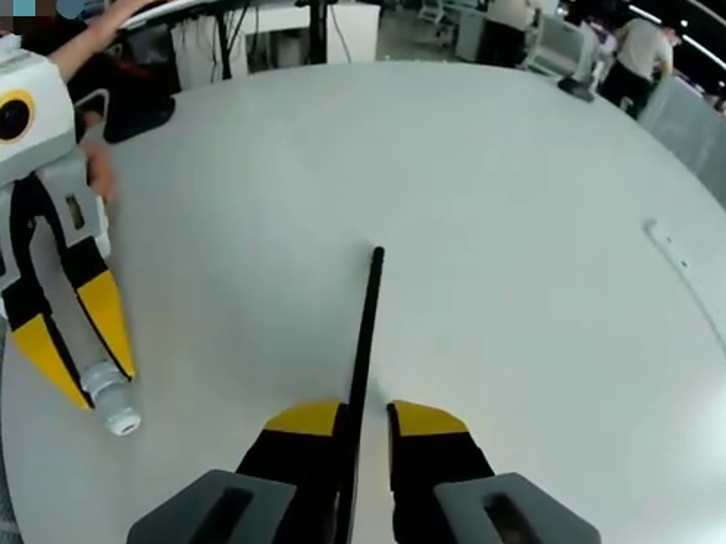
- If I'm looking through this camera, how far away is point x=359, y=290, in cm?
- 16.3 centimetres
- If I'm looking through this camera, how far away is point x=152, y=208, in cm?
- 19.1 centimetres
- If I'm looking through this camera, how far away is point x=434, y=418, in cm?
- 9.1 centimetres
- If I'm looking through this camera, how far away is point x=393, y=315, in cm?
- 15.6 centimetres
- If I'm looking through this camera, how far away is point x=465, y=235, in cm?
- 19.3 centimetres
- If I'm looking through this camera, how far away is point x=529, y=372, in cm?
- 13.9 centimetres
